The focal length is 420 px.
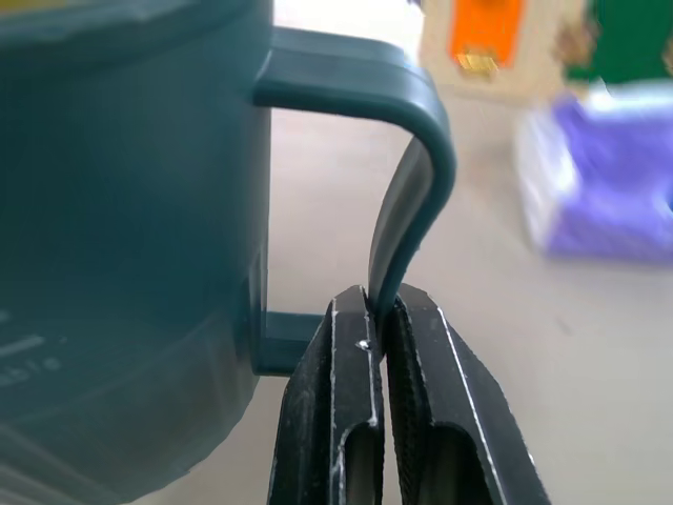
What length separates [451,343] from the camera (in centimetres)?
7.0

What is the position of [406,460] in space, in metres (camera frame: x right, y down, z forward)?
(0.012, 0.034, 0.068)

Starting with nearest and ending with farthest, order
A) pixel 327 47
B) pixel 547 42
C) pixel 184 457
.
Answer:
pixel 327 47 < pixel 184 457 < pixel 547 42

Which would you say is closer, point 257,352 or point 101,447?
point 101,447

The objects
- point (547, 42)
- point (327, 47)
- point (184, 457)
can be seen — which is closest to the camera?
point (327, 47)

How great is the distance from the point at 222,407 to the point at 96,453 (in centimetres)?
2.6

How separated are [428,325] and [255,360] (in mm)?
48

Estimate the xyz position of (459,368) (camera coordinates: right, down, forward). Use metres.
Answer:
(0.021, 0.019, 0.066)

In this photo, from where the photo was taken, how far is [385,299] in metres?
0.079

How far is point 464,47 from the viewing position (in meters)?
0.290

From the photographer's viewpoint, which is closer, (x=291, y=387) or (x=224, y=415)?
(x=291, y=387)

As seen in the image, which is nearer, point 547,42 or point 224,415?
point 224,415

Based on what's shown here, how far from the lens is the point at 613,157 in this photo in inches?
7.19

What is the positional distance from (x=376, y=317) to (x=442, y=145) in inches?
1.39

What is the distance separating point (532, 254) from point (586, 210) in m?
0.029

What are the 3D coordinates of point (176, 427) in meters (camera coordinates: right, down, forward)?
(-0.032, 0.036, 0.084)

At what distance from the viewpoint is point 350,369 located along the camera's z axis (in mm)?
65

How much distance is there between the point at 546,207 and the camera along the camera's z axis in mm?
186

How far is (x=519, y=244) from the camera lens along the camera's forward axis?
0.629 ft

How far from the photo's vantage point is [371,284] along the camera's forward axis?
0.082m

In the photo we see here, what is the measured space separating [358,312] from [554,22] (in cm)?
27.7

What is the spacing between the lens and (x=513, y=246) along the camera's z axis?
0.625 feet
